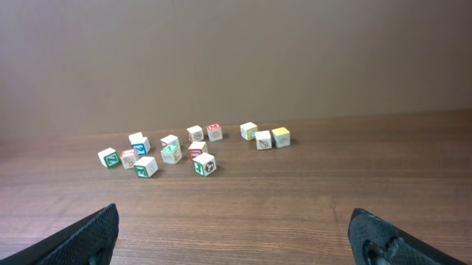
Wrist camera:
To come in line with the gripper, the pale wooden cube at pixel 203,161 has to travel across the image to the right.
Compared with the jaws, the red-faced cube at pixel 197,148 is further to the left in the image.
